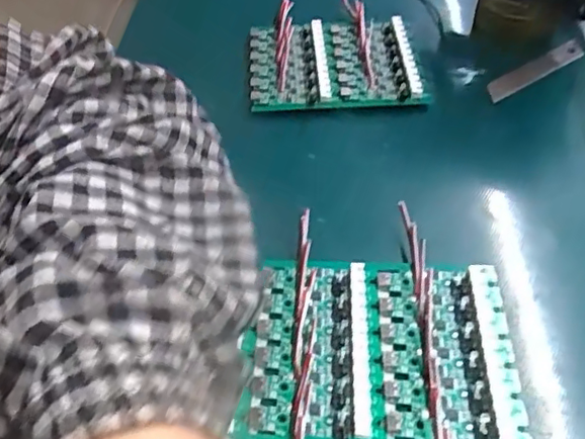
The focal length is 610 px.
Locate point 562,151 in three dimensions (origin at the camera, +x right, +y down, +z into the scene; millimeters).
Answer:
(181, -46, 422)

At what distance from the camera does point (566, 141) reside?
42.5cm

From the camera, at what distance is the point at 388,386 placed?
0.962ft

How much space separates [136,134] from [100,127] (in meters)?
0.01

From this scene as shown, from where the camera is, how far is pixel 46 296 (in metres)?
0.17

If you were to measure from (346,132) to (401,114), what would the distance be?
4.2 cm

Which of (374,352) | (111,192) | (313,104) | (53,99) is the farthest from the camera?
(313,104)

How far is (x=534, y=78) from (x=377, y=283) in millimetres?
220

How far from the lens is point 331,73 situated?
0.45m

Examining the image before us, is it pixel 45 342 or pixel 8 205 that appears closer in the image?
pixel 45 342

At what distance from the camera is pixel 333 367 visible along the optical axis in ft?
0.98

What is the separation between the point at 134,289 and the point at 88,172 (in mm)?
80

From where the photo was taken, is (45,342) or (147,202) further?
(147,202)

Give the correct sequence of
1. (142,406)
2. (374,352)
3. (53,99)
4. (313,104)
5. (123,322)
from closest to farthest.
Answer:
(142,406) < (123,322) < (53,99) < (374,352) < (313,104)

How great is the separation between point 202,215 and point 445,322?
14.0cm

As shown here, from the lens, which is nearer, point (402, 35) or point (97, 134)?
point (97, 134)

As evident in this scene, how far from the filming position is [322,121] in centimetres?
42.0

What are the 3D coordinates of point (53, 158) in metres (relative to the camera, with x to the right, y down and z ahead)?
(-0.098, -0.025, 0.244)

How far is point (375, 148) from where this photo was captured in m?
0.41

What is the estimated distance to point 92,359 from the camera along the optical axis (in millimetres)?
164

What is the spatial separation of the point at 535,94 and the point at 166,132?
290mm

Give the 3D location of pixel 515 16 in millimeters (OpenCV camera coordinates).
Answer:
(164, -149, 462)

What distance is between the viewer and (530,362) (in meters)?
0.30
